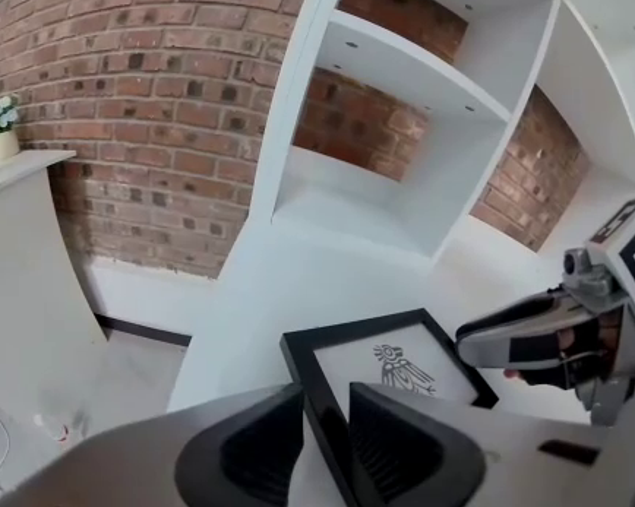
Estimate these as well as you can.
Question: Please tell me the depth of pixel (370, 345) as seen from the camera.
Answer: roughly 6.1 inches

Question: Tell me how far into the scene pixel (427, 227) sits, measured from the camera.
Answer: roughly 14.2 inches

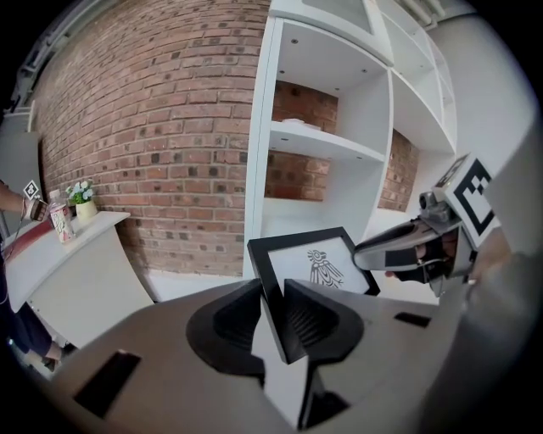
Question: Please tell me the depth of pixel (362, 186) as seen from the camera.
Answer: roughly 11.2 inches

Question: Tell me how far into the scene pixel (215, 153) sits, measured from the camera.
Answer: roughly 17.2 inches

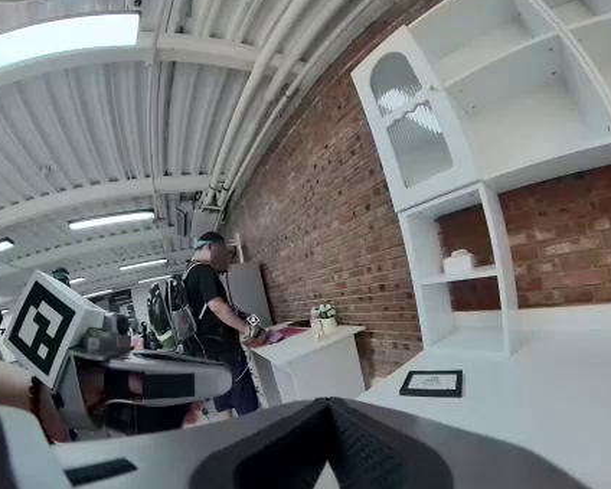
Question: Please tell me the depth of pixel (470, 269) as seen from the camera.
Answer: roughly 24.4 inches

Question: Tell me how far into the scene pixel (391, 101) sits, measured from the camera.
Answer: roughly 28.0 inches

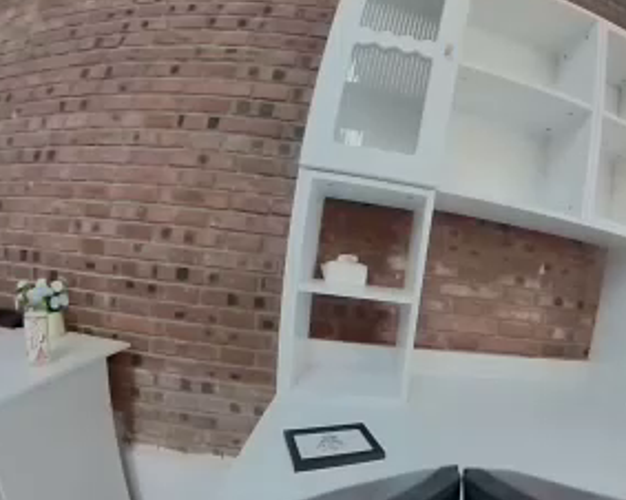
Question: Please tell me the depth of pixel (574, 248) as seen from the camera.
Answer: roughly 37.2 inches

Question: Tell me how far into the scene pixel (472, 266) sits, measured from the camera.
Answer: roughly 39.2 inches

